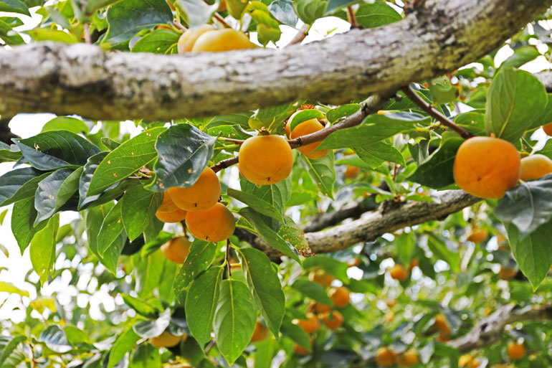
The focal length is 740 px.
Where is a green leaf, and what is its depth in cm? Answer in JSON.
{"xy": [264, 286], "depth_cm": 91.8}
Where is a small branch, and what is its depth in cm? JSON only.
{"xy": [435, 112], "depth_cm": 73.0}
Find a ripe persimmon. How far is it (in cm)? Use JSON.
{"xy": [487, 166], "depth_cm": 68.3}
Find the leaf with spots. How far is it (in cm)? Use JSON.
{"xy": [234, 319], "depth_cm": 94.1}
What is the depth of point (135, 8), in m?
0.80
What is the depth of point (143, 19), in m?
0.80
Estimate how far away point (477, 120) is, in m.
0.75
